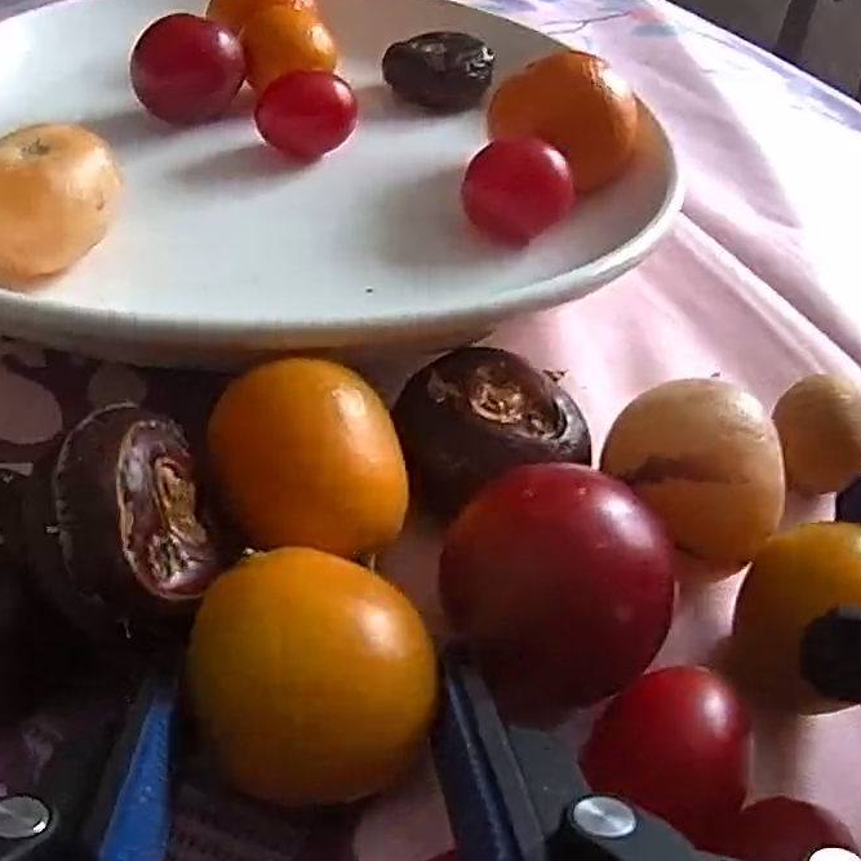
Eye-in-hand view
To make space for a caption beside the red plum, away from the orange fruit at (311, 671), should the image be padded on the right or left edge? right
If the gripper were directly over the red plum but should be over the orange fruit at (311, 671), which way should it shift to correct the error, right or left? left
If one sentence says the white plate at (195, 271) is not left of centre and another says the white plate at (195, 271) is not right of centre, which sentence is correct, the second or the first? the second
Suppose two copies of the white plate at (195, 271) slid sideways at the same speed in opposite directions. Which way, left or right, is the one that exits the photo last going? right
